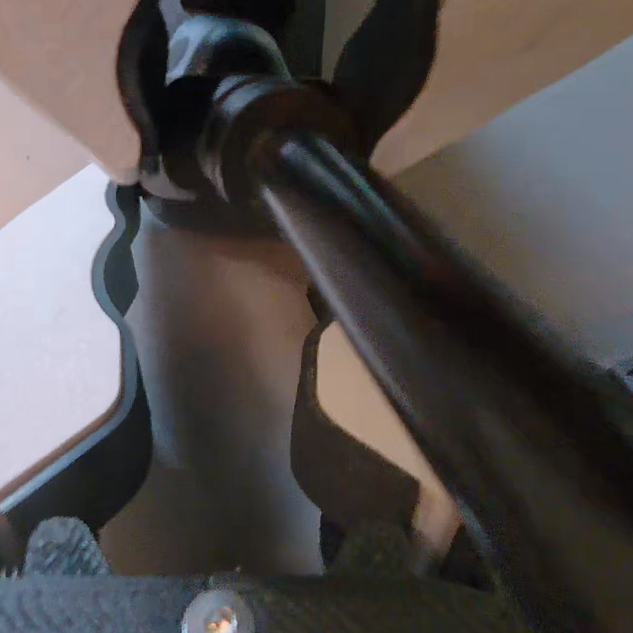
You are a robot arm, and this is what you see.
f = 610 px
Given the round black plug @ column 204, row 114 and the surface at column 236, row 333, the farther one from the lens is the surface at column 236, row 333.
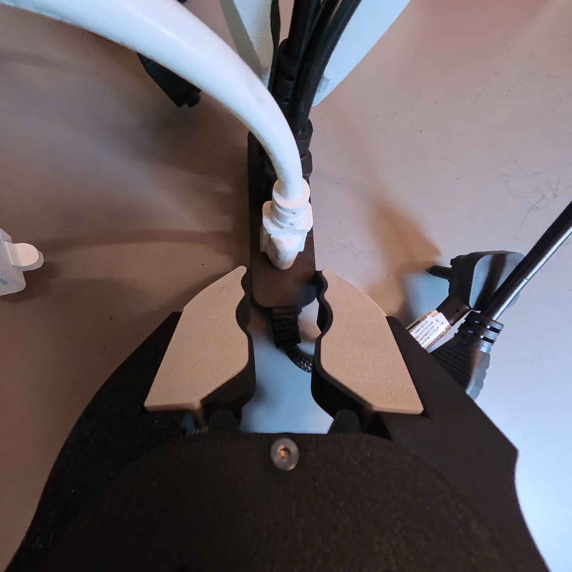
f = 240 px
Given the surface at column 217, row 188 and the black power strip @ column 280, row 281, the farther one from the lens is the surface at column 217, row 188.
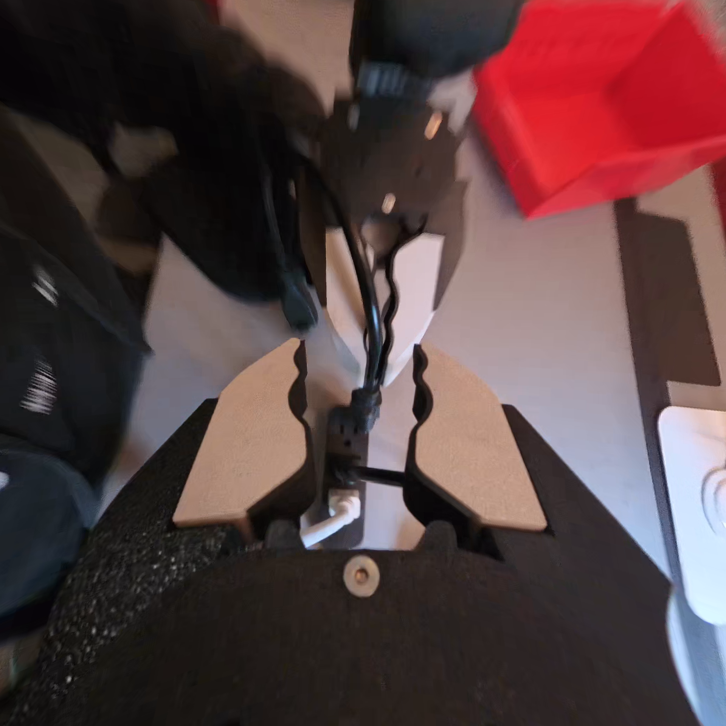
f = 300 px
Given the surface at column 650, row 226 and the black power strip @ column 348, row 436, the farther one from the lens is the surface at column 650, row 226.
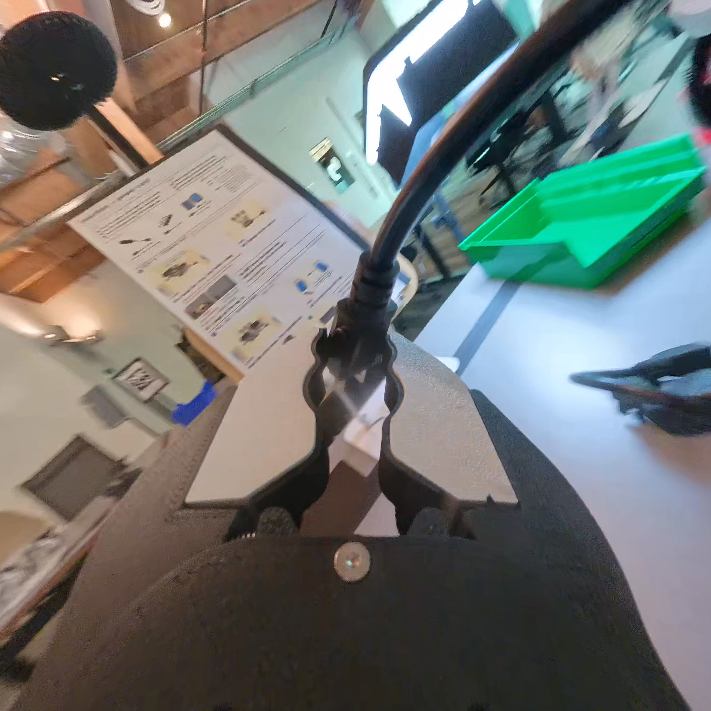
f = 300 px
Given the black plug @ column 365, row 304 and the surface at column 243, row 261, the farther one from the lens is the surface at column 243, row 261.
